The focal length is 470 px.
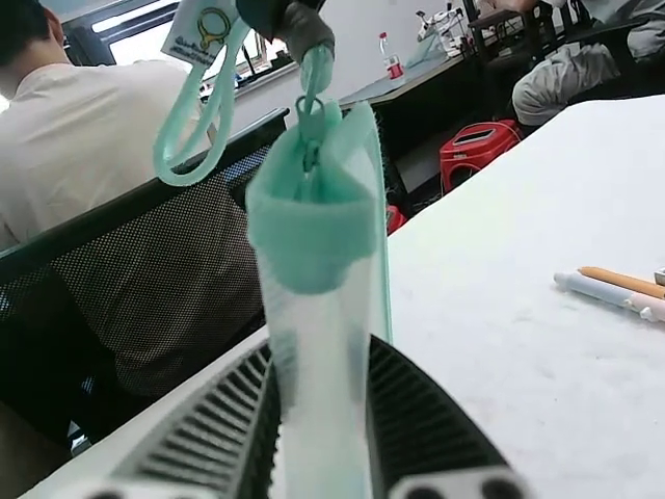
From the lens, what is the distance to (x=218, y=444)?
8.7cm

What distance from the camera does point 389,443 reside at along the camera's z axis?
91 millimetres

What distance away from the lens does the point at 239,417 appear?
0.094 m

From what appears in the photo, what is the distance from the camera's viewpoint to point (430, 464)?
8.5 centimetres
